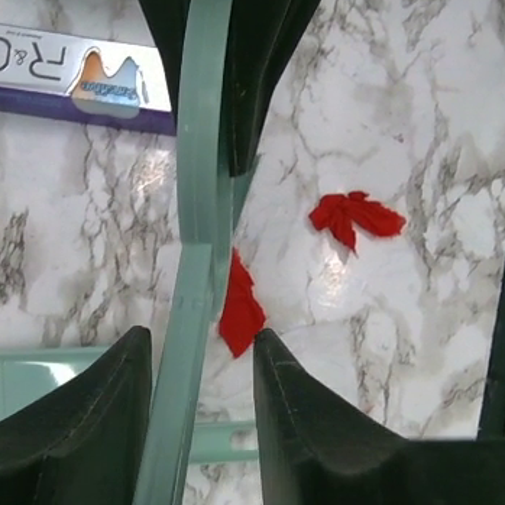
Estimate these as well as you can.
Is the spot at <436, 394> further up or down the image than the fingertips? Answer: The spot at <436, 394> is further down in the image.
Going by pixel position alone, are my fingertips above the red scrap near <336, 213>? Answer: No.
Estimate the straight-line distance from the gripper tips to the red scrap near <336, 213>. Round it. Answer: Something like 12 in.
